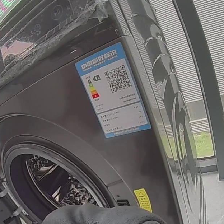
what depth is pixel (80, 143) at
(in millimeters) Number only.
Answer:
292
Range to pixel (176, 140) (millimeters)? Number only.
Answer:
296
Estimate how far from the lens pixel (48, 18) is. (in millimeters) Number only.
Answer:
225
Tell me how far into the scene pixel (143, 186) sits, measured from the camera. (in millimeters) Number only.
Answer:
268
